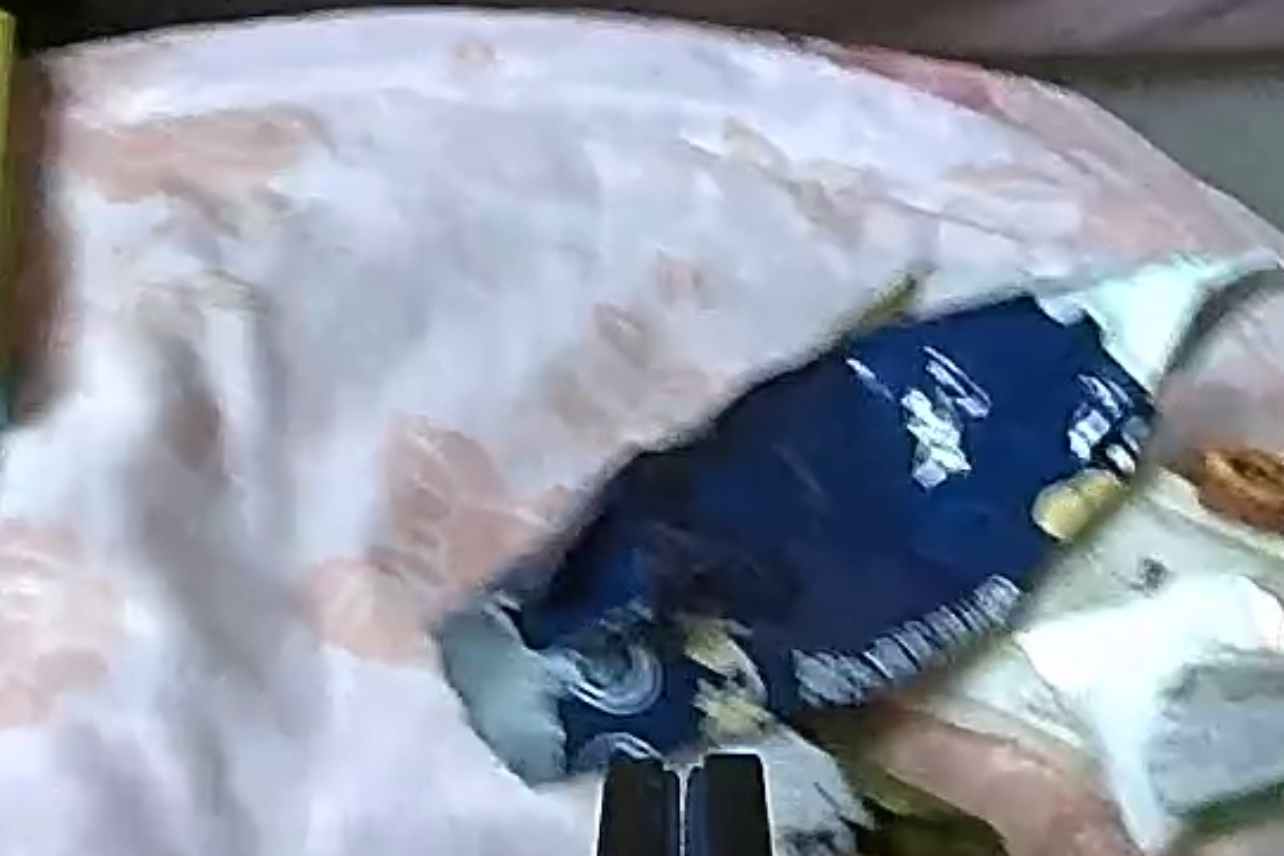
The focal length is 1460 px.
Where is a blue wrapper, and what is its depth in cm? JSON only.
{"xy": [868, 513], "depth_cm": 19.1}
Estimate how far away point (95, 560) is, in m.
0.177
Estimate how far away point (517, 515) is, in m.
0.211
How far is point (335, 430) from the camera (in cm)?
21.0
